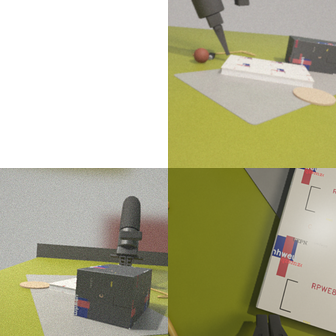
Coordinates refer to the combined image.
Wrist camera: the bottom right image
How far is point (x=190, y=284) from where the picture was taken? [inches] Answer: 6.0 inches.
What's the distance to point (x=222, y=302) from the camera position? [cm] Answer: 15.0 centimeters.
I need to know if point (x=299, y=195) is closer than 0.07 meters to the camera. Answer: No.
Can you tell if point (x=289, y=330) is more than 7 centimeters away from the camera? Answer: Yes.
